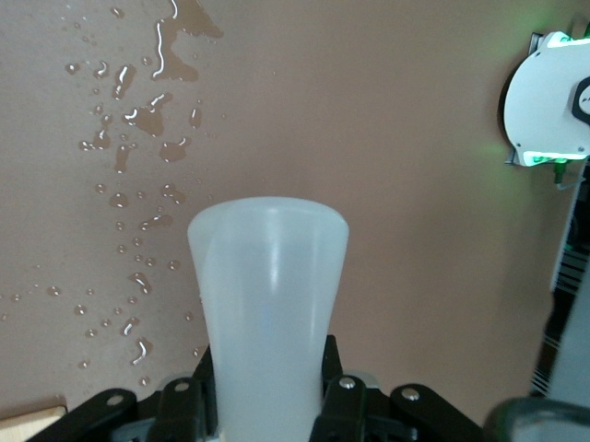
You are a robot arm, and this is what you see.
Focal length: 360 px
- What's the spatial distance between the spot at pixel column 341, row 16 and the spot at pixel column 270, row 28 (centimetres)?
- Just about 8.4 cm.
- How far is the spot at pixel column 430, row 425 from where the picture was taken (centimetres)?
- 9.3 cm or so.
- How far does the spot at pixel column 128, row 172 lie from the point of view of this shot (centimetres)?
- Its depth is about 34.4 cm.
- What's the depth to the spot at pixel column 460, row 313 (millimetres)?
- 609 mm or so.
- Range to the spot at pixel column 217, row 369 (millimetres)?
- 129 mm.
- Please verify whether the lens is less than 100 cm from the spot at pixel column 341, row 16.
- yes
